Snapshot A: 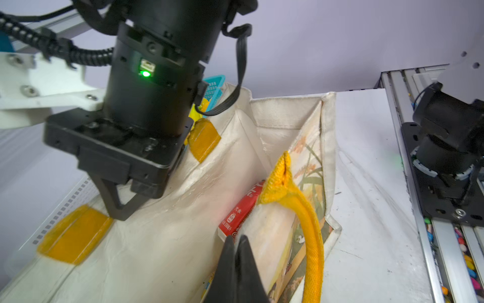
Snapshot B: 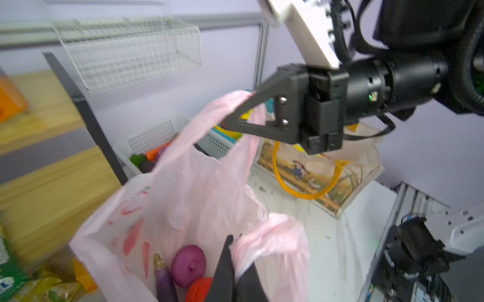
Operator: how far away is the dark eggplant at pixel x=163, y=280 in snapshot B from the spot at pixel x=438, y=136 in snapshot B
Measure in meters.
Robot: approx 0.819 meters
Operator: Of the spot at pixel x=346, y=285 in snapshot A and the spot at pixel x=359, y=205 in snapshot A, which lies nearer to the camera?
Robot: The spot at pixel x=346, y=285 in snapshot A is closer.
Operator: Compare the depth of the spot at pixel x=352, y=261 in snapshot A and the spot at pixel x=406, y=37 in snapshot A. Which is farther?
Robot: The spot at pixel x=406, y=37 in snapshot A, I'd say.
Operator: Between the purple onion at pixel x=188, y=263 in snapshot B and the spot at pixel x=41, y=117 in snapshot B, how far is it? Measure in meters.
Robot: Around 0.294 meters.
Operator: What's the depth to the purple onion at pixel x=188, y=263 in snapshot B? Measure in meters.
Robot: It's 0.310 meters away.
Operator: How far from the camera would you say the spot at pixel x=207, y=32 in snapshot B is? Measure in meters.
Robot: Its depth is about 0.609 meters.
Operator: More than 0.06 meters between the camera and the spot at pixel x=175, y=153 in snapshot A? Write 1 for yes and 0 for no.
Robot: 1
